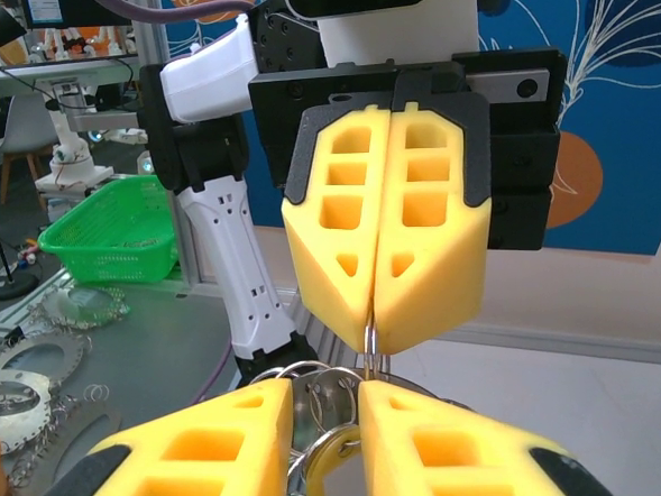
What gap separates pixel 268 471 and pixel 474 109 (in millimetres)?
102

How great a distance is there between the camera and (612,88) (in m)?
0.587

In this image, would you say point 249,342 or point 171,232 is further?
point 171,232

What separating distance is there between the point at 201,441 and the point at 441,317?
5.7 cm

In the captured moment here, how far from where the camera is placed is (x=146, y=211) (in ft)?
3.676

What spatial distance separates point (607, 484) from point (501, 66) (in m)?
0.557

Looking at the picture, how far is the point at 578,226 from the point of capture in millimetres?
690

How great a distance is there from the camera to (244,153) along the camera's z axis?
1.533ft

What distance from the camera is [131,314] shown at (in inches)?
30.33

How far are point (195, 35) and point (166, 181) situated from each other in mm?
332

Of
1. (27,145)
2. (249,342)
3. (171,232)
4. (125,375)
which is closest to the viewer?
(249,342)

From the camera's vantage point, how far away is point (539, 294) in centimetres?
76.6

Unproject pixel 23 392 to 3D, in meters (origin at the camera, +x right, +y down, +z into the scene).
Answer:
(-0.429, 0.201, 0.604)

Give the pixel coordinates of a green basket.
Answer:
[111,242]

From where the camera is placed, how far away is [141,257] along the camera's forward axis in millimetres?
807

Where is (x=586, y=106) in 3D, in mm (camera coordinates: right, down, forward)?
(350, -195, 603)

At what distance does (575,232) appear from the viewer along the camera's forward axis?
0.697 metres

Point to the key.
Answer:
(341, 458)

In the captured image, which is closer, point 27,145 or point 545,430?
point 545,430
